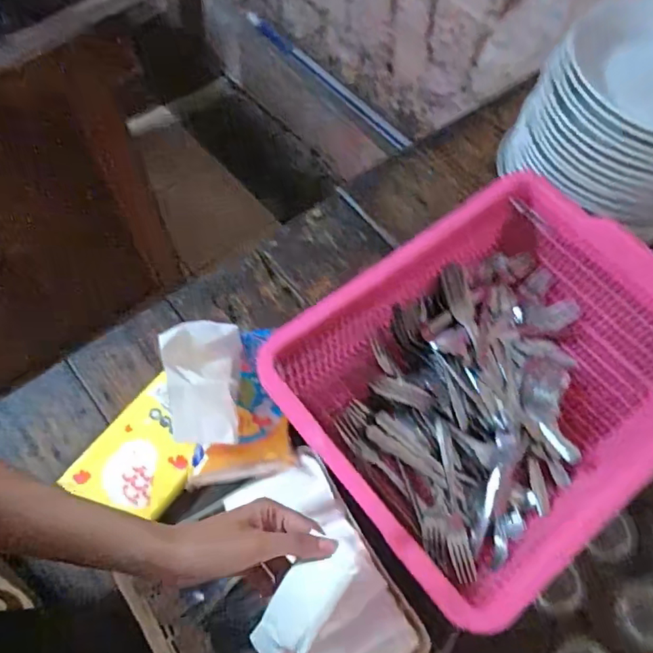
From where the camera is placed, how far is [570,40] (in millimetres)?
634

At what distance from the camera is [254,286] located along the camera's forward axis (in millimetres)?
685

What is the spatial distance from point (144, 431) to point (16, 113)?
18.16 inches

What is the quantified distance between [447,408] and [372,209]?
35.1 cm

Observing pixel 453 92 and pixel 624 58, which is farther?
pixel 453 92

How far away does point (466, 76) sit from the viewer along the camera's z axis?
1.24 meters

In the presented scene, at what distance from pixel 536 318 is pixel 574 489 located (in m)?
0.21

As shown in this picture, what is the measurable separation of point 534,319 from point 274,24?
1367 mm

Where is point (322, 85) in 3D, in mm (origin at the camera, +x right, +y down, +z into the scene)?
(-12, -652, 1519)

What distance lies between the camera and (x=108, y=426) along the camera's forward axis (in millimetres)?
566

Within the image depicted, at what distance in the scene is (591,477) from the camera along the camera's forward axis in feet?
1.73

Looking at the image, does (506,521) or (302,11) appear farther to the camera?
(302,11)

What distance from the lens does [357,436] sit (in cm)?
56.3

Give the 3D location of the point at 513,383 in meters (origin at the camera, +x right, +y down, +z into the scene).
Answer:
(0.197, 0.062, 0.572)

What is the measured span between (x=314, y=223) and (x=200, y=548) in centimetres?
46.2

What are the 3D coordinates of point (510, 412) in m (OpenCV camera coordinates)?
(0.189, 0.090, 0.555)

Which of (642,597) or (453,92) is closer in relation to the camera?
(642,597)

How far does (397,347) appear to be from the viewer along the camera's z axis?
2.012ft

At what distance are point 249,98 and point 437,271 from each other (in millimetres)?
1313

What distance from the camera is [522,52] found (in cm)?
109.3

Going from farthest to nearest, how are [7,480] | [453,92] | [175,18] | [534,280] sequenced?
[175,18] → [453,92] → [534,280] → [7,480]

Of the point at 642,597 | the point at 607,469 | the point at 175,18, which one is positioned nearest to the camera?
the point at 642,597

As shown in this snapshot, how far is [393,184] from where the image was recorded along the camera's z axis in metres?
0.78
